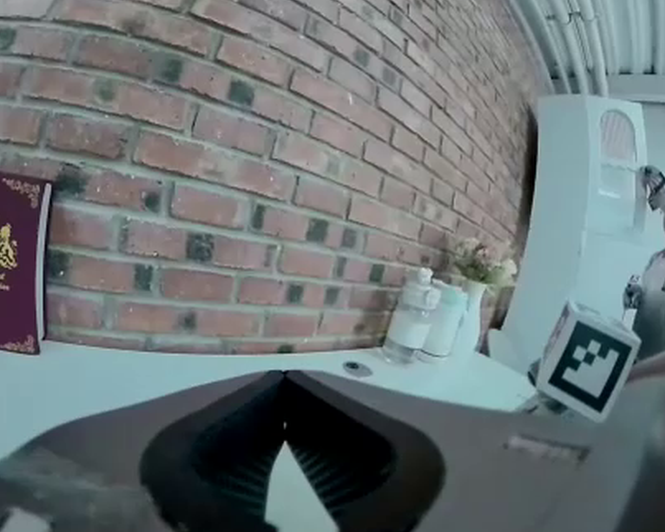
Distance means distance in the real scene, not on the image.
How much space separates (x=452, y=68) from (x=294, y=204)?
0.637m

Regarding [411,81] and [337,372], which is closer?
[337,372]

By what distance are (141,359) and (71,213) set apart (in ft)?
0.719

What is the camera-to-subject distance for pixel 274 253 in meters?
0.388

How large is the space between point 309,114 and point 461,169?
51.2cm

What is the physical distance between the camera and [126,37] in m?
0.169

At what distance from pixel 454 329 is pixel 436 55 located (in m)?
0.676

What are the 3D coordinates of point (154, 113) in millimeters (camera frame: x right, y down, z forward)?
(-219, -195, 227)

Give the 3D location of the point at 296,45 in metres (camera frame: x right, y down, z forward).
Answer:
(-0.042, -0.354, 0.311)

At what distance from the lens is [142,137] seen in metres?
0.228

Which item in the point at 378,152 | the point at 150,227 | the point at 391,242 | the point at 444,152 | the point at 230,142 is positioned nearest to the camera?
the point at 150,227

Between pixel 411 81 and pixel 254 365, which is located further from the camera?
pixel 411 81

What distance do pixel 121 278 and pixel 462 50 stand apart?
1.029 metres

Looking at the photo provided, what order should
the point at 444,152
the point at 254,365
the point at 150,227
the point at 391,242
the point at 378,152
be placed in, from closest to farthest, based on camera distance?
the point at 150,227, the point at 254,365, the point at 378,152, the point at 391,242, the point at 444,152

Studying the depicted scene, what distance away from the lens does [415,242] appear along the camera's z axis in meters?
0.603

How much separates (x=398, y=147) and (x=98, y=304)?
0.604m

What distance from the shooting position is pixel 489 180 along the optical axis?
2.645 feet

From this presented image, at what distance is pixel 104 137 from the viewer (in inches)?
7.82

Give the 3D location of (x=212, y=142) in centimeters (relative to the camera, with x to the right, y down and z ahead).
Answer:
(-15.9, -16.8, 28.4)

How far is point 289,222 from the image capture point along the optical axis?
0.389 metres

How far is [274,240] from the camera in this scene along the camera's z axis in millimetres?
382

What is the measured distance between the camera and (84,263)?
0.722ft

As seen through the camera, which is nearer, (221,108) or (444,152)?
(221,108)
